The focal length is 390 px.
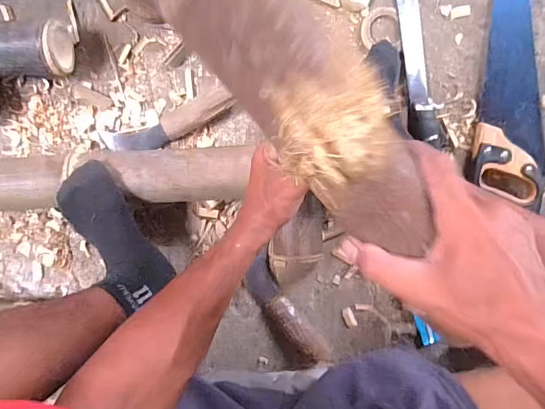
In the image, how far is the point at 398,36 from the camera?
65.4 centimetres

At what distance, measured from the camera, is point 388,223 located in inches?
10.30

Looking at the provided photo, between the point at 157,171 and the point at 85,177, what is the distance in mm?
98

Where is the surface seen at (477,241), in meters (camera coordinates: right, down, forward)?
(0.125, 0.023, 0.244)

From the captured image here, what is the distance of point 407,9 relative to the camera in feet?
2.140

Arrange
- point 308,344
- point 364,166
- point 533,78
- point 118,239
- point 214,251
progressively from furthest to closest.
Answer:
point 533,78
point 308,344
point 118,239
point 214,251
point 364,166

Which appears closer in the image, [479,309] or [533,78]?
[479,309]

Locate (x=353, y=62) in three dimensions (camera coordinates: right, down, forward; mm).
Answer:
(133, -237, 654)

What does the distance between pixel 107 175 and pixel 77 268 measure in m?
0.192

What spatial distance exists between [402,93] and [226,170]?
32.3cm

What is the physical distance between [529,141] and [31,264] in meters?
0.830

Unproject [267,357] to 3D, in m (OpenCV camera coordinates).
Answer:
(-0.010, 0.249, 0.633)

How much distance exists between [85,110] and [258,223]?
38.0 centimetres

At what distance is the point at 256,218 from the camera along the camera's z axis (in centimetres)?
41.9

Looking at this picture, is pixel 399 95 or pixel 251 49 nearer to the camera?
pixel 251 49

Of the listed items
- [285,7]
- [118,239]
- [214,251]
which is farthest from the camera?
[118,239]

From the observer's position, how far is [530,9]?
66.0 centimetres

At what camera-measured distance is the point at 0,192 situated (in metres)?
0.550

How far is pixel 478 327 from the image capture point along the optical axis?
0.250 m

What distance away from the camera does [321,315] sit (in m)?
0.640

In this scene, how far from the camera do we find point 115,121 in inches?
24.02

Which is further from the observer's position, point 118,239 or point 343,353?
point 343,353

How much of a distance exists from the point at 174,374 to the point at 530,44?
0.731 metres
